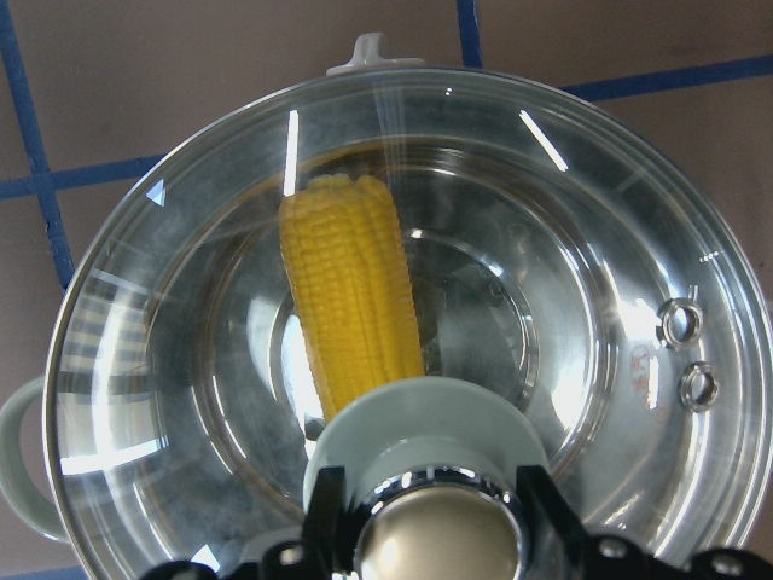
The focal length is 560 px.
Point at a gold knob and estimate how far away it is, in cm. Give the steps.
Location: (442, 538)
Opposite edges: (362, 532), (515, 532)
Size in the image = 515 - 362 = 153 px
Physical size: about 3.6 cm
Distance from the camera = focal length * physical size / size in the image = 560 * 3.6 / 153 = 13.2 cm
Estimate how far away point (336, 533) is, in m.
0.133
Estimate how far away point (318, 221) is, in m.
0.215
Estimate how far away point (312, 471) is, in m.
0.153
